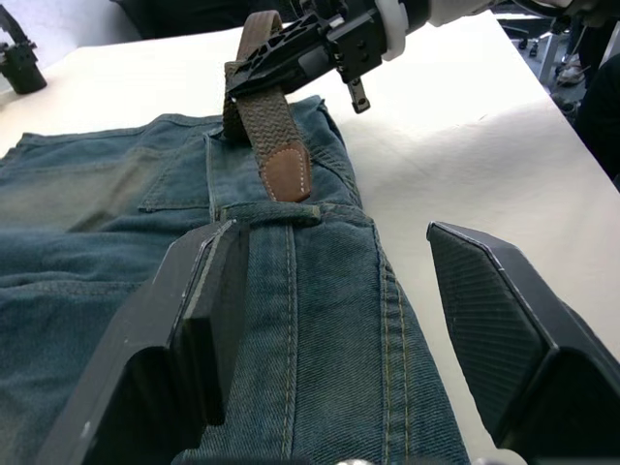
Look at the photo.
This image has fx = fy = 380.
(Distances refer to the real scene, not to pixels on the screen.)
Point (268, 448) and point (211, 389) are 10 cm apart.
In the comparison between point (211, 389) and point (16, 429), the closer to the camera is point (211, 389).
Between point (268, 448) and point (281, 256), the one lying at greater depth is point (281, 256).
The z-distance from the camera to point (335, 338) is 18 cm.
